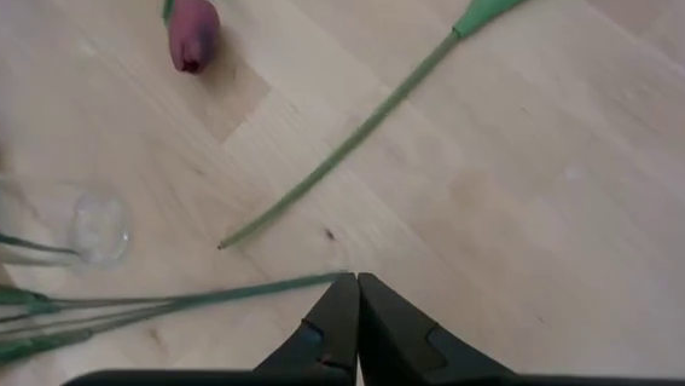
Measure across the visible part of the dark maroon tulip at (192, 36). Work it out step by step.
Physical size ~ 2.9 cm
Opposite edges: (169, 36), (218, 36)
Size in pixels = 218 - 169 = 49 px
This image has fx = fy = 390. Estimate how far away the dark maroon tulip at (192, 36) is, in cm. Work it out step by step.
Depth = focal length * physical size / size in pixels = 390 * 2.9 / 49 = 23.1 cm
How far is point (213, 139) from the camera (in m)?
0.249
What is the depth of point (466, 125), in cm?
20.4
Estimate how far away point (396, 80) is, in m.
0.218
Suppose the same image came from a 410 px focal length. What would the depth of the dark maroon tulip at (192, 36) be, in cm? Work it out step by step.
Depth = focal length * physical size / size in pixels = 410 * 2.9 / 49 = 24.3 cm
